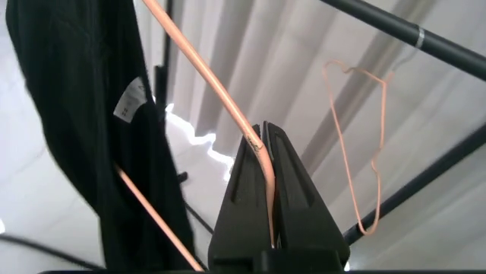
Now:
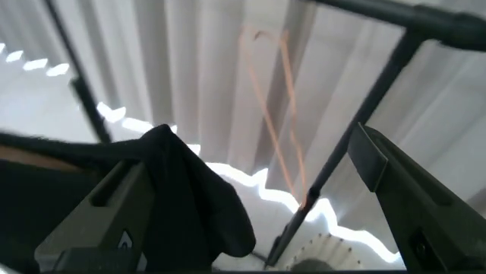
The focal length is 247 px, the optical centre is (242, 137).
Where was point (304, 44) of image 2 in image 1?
[370, 90]
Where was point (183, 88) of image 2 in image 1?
[237, 101]
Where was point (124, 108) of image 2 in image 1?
[172, 104]
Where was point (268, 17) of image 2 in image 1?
[342, 57]
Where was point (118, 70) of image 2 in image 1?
[181, 69]
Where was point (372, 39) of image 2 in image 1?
[442, 102]
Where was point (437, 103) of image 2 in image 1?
out of view
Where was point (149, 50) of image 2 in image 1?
[218, 59]
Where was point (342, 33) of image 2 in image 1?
[412, 88]
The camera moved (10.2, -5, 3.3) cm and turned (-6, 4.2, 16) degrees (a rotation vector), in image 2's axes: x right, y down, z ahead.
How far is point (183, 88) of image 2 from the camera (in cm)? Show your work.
In image 1: (237, 101)
Lens distortion: small
Without the rotation = (237, 101) rotated by (6, -4.2, -16) degrees = (205, 80)
Shift in x = 205 - 183 = 22 px
Pixels from centre = 205 - 242 = -37 px
Depth = (focal length × move right - pixels from centre × move ahead) / shift = (247 × 10.2 - (-37) × 3.3) / 22 = (2519.4 - (-122.1)) / 22 = 2641.5 / 22 = 120.1 cm
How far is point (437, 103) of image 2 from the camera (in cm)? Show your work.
In image 1: out of view, so can't triangulate
Estimated depth ≈ 71.0 cm
